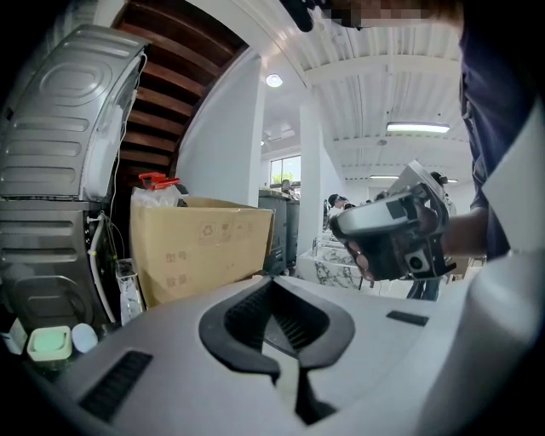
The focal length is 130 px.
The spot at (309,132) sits 143 cm from the camera.
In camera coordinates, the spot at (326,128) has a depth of 234 cm.
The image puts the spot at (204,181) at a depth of 115 cm.
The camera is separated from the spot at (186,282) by 31 cm.
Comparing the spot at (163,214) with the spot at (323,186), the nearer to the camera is the spot at (163,214).
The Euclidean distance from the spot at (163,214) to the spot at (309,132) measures 174 cm.
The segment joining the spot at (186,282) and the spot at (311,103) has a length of 221 cm.
